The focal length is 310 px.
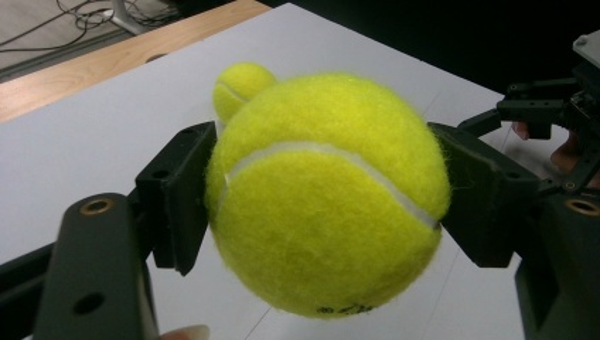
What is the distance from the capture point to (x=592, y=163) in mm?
228

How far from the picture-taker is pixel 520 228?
7.8cm

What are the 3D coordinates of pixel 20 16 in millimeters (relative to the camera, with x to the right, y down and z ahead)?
(-1540, -848, 1688)

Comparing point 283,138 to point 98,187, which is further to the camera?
point 98,187

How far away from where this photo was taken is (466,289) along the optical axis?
23.2cm

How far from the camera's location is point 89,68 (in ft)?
1.282

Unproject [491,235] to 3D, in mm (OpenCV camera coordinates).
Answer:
(51, 17, 81)

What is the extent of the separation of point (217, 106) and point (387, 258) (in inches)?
9.49

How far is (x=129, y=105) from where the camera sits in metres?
0.321

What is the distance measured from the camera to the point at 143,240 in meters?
0.078

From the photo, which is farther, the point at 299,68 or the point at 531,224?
the point at 299,68

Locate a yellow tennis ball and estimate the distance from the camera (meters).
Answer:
(329, 191), 0.073 meters

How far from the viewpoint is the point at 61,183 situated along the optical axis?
251 millimetres

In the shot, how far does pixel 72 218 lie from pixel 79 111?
303 millimetres

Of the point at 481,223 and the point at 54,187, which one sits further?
the point at 54,187

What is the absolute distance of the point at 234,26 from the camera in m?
0.464

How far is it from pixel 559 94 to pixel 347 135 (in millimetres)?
299

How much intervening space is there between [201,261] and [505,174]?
0.659 feet
